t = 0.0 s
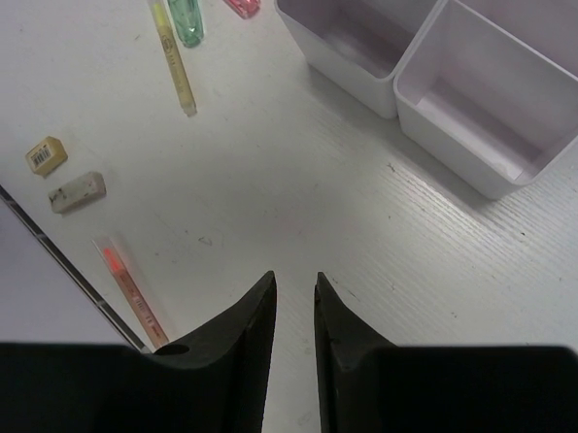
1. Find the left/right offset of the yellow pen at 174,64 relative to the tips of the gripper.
Left: 11.4 cm.
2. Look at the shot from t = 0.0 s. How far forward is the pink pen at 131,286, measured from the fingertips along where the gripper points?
9.5 cm.
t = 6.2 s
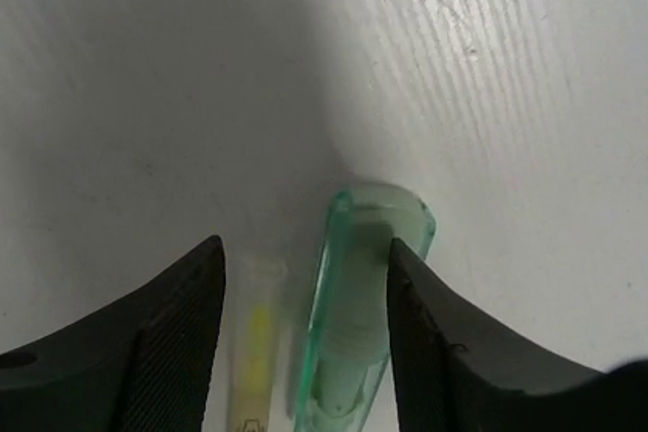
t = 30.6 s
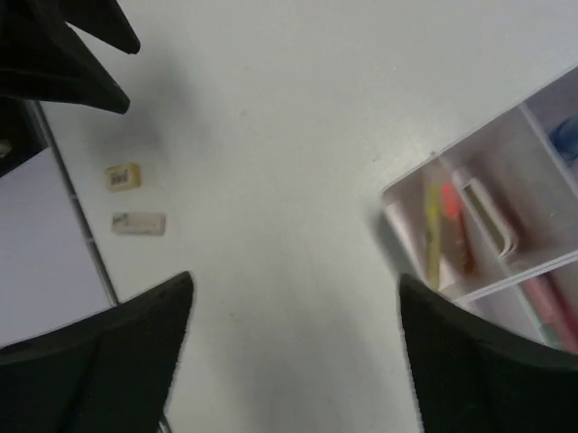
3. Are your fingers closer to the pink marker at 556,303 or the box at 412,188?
The box.
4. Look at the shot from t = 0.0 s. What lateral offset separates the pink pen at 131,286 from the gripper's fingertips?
Left: 15.2 cm.
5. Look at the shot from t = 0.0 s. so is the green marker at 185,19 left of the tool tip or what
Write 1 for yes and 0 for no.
1
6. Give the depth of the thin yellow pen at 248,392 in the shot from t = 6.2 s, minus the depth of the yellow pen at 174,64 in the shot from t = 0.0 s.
-15.4 cm.
